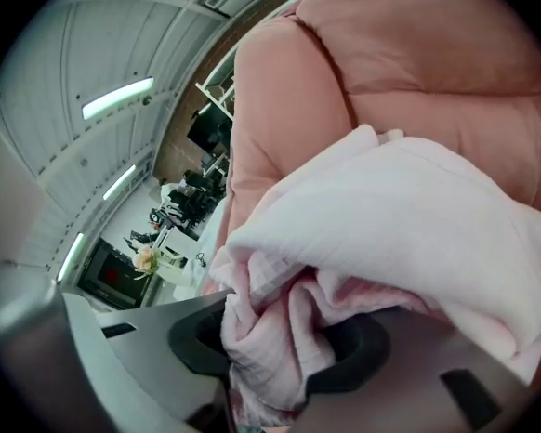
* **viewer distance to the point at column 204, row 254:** 92 cm.
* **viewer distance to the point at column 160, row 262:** 67 cm.
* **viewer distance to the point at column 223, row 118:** 269 cm.
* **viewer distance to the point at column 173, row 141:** 384 cm.
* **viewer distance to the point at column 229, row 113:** 233 cm.
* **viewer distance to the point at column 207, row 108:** 253 cm.
